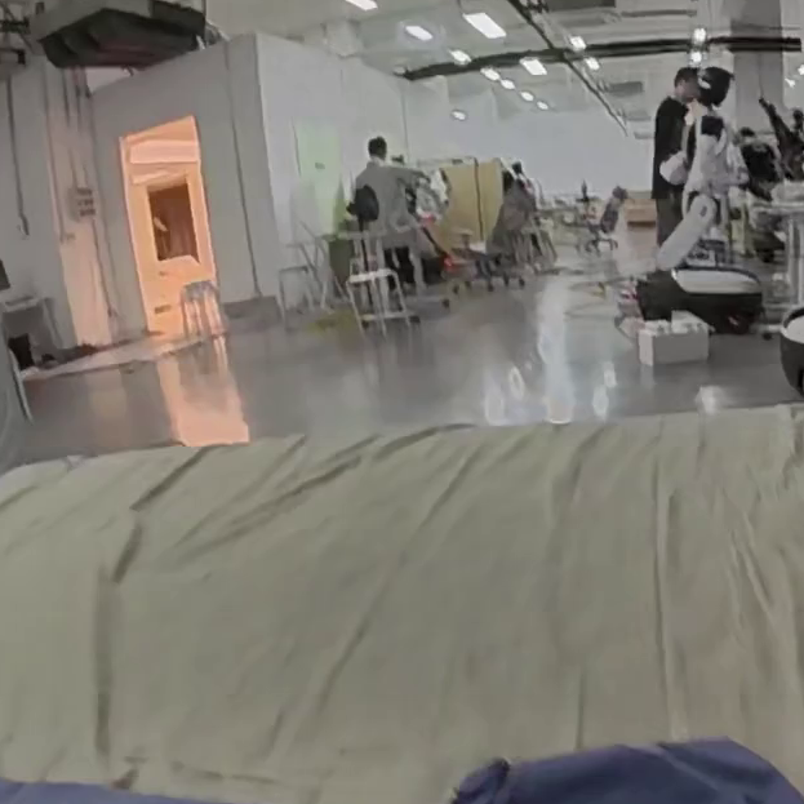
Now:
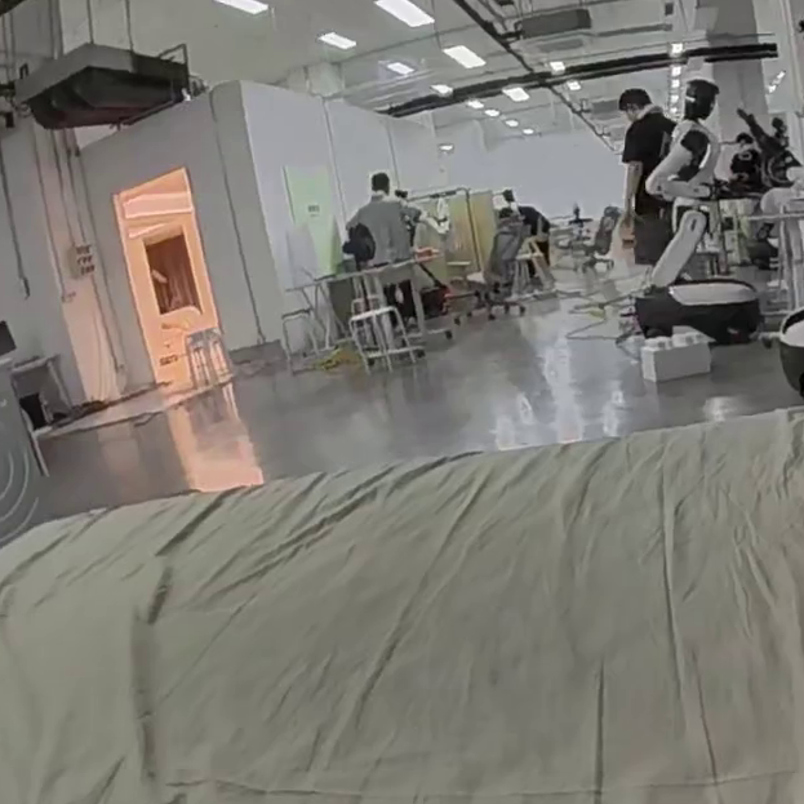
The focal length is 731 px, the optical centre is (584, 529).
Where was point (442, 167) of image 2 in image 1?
[453, 134]
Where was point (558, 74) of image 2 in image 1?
[577, 50]
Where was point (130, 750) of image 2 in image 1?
[85, 719]
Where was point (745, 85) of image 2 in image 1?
[764, 77]
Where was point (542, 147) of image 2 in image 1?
[555, 122]
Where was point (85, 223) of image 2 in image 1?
[89, 166]
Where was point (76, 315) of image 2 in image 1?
[73, 257]
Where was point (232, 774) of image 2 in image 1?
[187, 754]
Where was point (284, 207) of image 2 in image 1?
[291, 162]
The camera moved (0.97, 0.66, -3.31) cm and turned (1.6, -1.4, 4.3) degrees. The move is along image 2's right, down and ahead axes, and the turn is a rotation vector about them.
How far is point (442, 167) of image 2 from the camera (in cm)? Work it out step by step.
In image 1: (453, 134)
Lens distortion: too large to triangulate
Estimated depth ≈ 680.4 cm
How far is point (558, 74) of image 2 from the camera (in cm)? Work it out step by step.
In image 1: (577, 50)
Lens distortion: too large to triangulate
Estimated depth ≈ 656.3 cm
